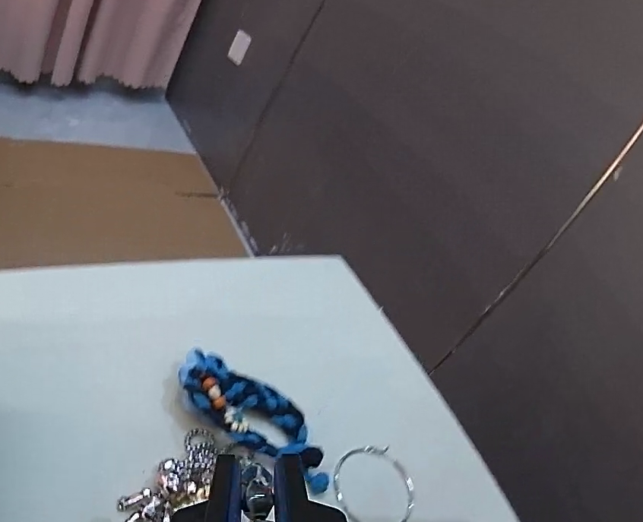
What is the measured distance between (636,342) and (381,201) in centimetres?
48.7

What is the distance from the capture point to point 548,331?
0.583 metres

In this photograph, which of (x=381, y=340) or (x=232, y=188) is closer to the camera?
(x=381, y=340)

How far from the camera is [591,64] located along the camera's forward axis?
537mm

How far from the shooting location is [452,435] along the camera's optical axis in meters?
0.292

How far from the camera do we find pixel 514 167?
0.636 metres

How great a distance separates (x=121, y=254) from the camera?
0.906 meters

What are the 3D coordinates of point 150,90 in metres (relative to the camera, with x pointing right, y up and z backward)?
(-0.620, 0.679, -1.632)

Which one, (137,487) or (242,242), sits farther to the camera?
(242,242)

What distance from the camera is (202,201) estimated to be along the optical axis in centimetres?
120.2

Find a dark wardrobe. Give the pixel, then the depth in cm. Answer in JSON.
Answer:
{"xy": [479, 85], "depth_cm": 68.2}

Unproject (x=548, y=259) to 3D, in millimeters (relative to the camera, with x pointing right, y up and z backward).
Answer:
(311, 14, -591)

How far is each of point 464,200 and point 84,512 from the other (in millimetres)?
664

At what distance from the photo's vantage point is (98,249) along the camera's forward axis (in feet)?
2.913

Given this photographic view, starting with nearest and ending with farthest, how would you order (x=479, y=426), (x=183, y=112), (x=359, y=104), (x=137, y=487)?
(x=137, y=487) → (x=479, y=426) → (x=359, y=104) → (x=183, y=112)

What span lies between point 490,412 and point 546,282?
0.206 meters

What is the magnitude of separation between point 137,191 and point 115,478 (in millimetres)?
1043

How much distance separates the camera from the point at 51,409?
0.175 m
